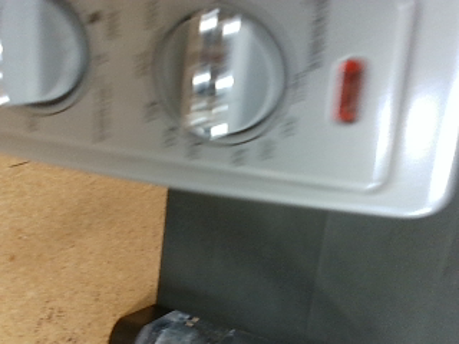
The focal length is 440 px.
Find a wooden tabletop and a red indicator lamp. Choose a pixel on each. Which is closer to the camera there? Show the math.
Wooden tabletop: at (72, 244), depth: about 37.4 cm
Red indicator lamp: at (349, 89), depth: about 13.1 cm
Compare the depths: 13.1 < 37.4
Answer: red indicator lamp
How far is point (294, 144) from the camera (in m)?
0.135
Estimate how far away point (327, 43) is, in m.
0.128
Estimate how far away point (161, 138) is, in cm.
13.9
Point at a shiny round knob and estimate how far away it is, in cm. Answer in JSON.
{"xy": [218, 76], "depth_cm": 11.7}
